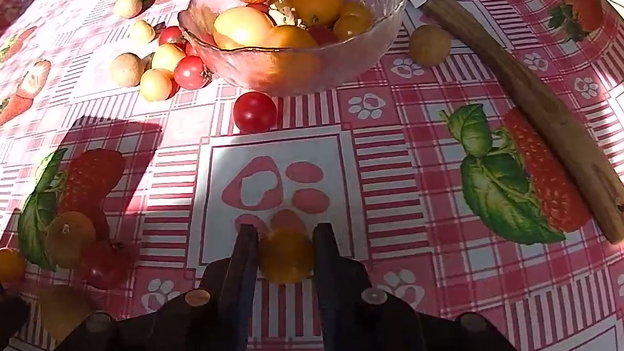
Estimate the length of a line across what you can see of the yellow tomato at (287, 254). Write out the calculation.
True span ≈ 2.2 cm
Edges: (287, 227), (287, 284)
Span in pixels = 284 - 227 = 57 px
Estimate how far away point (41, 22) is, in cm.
34.0
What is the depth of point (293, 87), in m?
0.15
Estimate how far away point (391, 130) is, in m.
0.15
